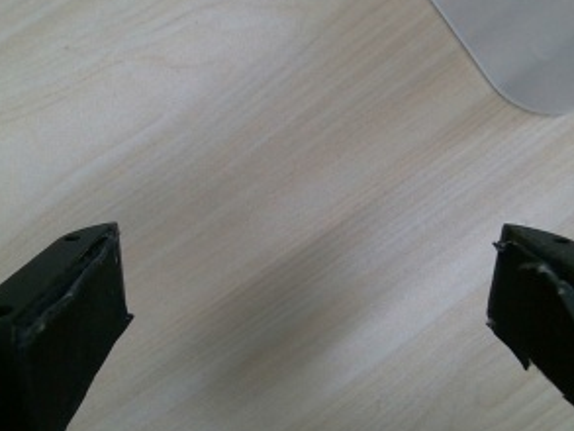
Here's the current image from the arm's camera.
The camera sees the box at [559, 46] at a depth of 178 mm.
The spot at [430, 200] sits 168 mm from the camera.
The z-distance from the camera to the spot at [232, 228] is 161 mm.
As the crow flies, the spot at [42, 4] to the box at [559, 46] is 209 mm.
